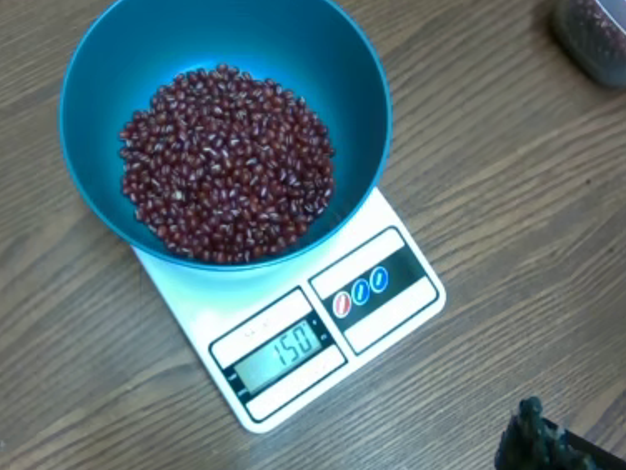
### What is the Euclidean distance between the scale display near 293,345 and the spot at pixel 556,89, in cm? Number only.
28.0

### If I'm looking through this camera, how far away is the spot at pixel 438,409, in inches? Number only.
13.8

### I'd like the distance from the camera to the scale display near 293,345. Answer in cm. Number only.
32.8

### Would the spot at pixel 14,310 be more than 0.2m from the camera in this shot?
Yes

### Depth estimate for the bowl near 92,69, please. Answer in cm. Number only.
27.8

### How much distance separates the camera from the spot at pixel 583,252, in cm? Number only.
39.4

